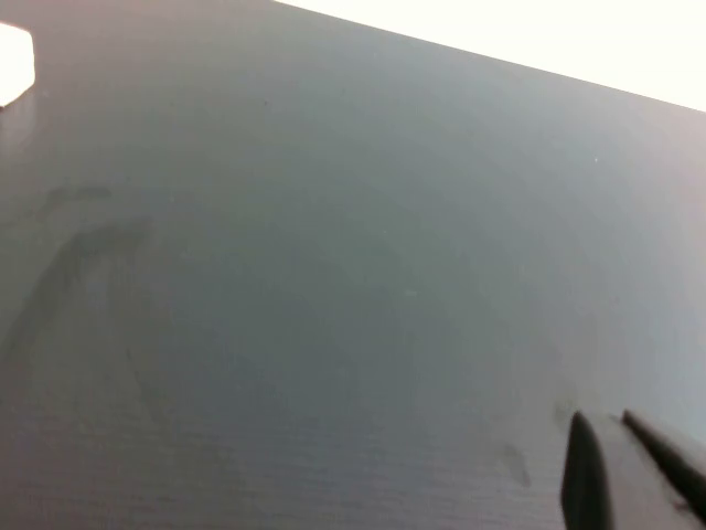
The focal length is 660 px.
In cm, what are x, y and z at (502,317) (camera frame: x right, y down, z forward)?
(7.2, 2.0, 30.3)

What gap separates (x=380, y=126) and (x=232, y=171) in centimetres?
11.9

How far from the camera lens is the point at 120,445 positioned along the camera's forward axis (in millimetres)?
207

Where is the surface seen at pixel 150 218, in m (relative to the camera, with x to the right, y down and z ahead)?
(-0.084, -0.024, 0.290)

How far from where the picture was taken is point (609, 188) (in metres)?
0.425

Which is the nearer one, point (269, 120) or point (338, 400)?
point (338, 400)

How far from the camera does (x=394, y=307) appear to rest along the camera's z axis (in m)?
0.289

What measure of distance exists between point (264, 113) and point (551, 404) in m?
0.228

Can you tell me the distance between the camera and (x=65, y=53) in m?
0.378

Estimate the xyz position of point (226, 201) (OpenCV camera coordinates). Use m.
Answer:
(-0.055, -0.034, 0.314)

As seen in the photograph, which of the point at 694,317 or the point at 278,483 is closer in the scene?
the point at 278,483

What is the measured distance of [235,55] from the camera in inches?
17.06

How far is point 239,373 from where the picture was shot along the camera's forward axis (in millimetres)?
239

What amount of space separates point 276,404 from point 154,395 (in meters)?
0.041

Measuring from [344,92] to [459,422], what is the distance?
0.846 ft

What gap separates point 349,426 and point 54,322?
0.358 ft

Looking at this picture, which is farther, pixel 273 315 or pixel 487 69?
pixel 487 69

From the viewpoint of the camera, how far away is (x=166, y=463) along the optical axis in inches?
8.17

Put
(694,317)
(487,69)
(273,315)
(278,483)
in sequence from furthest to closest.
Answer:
1. (487,69)
2. (694,317)
3. (273,315)
4. (278,483)

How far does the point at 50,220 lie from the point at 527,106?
350 mm

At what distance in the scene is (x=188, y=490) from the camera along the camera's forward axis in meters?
0.203

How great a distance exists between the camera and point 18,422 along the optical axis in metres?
0.203

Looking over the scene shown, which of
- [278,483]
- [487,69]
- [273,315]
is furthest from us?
[487,69]
